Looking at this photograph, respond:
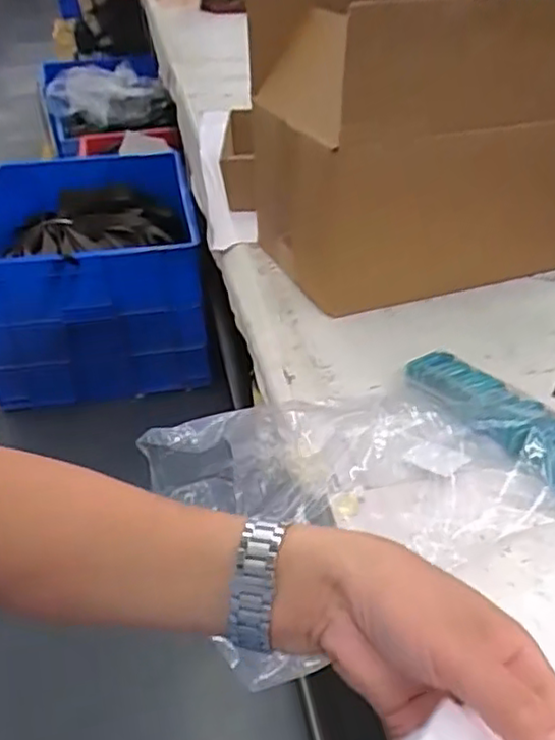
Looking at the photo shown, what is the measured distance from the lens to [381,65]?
0.680 m

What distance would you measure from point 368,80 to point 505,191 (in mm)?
263

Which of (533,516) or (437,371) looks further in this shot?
(437,371)

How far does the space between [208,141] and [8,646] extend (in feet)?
3.921

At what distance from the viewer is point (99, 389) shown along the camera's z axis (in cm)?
198.6

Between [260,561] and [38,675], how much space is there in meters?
1.042

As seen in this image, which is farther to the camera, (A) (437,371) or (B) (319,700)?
(B) (319,700)

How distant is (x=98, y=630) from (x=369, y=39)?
3.324 feet

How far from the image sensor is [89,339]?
1.888 meters

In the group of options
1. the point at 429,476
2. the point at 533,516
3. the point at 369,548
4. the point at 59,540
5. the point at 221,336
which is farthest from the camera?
the point at 221,336

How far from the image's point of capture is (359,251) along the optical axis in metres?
0.857

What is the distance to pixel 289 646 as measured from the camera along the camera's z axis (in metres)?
0.329

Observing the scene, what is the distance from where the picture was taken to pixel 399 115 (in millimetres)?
734

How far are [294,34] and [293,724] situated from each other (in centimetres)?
108.4

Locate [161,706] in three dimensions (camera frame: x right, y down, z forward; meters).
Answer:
(-0.208, 0.603, 1.170)

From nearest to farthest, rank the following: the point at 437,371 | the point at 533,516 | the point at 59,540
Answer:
the point at 59,540 < the point at 533,516 < the point at 437,371

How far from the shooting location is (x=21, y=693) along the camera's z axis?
1.162 metres

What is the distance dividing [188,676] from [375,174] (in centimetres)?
90.8

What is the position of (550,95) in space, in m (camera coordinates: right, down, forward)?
(0.307, -0.306, 0.779)

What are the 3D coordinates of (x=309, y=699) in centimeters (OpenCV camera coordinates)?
(5.7, 59.5, 117.2)

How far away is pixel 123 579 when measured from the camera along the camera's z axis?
344 mm

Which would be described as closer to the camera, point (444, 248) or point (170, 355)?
point (444, 248)

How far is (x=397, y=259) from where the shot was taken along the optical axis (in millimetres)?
872
